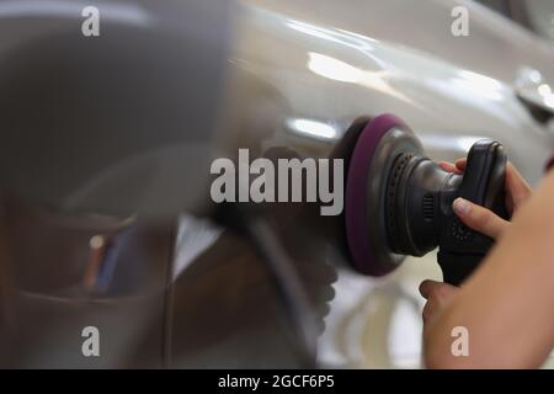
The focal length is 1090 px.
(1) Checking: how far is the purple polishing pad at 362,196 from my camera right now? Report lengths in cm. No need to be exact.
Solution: Its depth is about 109 centimeters.
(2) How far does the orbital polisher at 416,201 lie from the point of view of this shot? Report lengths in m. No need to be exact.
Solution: Depth: 1.08 meters.
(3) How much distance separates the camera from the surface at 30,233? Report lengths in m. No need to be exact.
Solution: Estimated at 0.95 meters.
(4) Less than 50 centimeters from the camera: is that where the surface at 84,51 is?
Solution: no
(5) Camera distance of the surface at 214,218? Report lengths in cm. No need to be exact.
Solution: Somewhere near 99 centimeters.
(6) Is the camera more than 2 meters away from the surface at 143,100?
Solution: no
